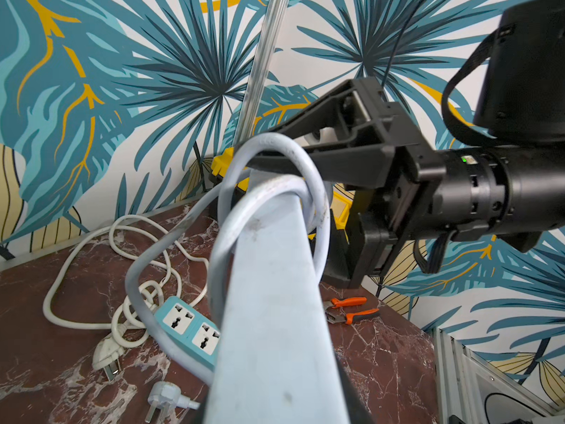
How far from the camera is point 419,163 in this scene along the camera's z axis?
0.109 m

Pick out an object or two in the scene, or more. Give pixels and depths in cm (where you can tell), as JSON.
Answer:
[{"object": "tangled white cord", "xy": [66, 266]}, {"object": "plug", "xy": [164, 396], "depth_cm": 29.2}]

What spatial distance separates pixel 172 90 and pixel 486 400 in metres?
0.912

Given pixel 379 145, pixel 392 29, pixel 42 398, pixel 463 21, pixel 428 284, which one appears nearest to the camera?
pixel 379 145

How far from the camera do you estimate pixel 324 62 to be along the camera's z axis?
0.587 metres

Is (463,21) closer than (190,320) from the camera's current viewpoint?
No

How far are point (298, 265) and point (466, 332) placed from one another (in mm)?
779

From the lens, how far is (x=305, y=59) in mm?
605

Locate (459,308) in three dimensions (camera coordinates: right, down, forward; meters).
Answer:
(0.450, 0.230, 0.610)

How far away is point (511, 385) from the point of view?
23.14 inches

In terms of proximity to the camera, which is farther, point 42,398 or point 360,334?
point 360,334

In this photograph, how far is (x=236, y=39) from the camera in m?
0.569

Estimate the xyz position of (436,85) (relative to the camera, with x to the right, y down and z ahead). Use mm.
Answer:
(319, -245, 494)

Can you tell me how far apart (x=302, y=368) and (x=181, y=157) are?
0.637 metres

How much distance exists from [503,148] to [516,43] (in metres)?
0.052

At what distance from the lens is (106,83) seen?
38.8cm

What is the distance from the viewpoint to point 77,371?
30.3 cm

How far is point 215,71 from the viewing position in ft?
1.853
